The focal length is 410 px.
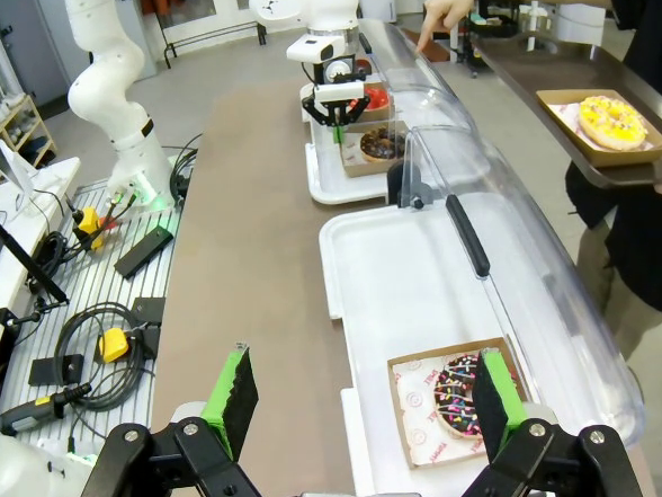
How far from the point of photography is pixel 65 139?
3116mm

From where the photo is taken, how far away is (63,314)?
2.597ft

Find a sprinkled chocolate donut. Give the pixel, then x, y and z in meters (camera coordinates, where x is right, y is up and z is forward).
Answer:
(461, 395), at (0.137, -0.155, 0.397)

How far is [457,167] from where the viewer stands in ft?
1.417

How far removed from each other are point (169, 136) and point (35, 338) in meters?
2.157

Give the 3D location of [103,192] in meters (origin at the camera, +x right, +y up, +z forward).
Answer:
(-0.674, 0.168, 1.070)

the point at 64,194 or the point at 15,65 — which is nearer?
the point at 64,194

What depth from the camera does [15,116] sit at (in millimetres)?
2641

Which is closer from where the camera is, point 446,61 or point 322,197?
point 322,197

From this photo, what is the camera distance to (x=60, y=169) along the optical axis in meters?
1.104

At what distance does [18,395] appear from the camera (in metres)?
0.648

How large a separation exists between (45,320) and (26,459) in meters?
0.530

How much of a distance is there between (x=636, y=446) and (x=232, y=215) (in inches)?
27.83

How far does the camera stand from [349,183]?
2.299 feet

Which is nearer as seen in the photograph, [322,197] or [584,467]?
[584,467]

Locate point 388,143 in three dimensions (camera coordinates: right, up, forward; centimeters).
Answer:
(10.7, 19.4, 73.5)

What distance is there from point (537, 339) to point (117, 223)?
0.978 meters

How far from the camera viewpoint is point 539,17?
97.56 inches
